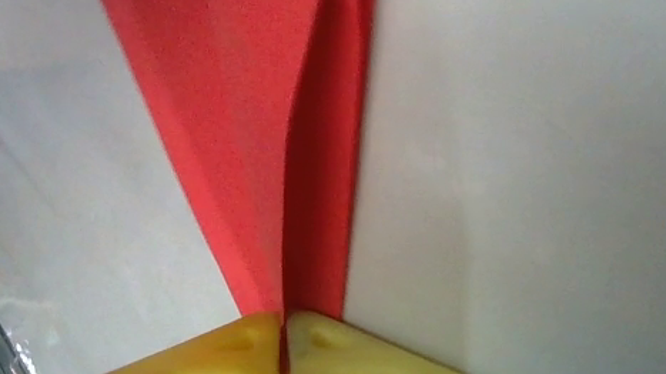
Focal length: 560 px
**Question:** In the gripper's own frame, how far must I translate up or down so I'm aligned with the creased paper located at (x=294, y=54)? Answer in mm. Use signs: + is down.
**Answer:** -47

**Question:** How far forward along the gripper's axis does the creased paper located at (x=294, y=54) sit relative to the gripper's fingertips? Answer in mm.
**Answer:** 8

